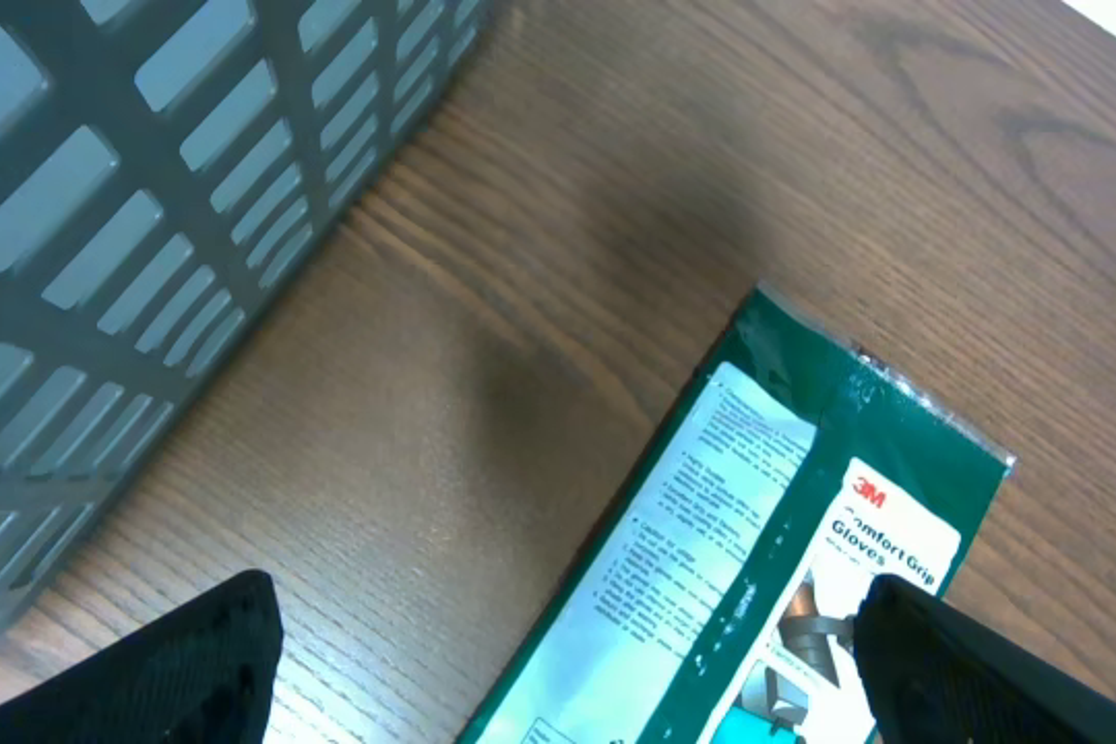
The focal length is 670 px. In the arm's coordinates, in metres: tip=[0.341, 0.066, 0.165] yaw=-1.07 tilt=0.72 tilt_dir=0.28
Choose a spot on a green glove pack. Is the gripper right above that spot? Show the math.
Green glove pack: pixel (815, 482)
Going straight down, the gripper lands at: (475, 566)
Gap right in the image ~ 0.139 m
Gap up in the image ~ 0.035 m
Image right, in the arm's axes = (cos(yaw), sin(yaw)) = (cos(-1.07), sin(-1.07)) = (0.480, -0.877)
Image up, in the arm's axes = (-sin(yaw), cos(yaw)) = (0.877, 0.480)
Move = gap right * image right + gap up * image up = 0.139 * (0.480, -0.877) + 0.035 * (0.877, 0.480) = (0.097, -0.105) m
Goal = tip + move = (0.341, 0.066) + (0.097, -0.105) = (0.438, -0.039) m
Distance to move = sqrt(0.097**2 + (-0.105)**2) = 0.143 m
Lined up (within 0.02 m)? 0.143 >= 0.02, so no
